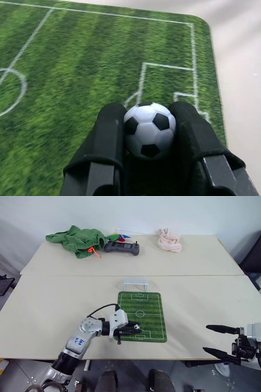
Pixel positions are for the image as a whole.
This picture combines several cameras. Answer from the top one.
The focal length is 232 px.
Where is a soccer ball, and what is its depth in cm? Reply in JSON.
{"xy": [148, 128], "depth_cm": 7.9}
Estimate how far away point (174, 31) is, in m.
0.167
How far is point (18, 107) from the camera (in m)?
0.121
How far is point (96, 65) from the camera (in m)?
0.143
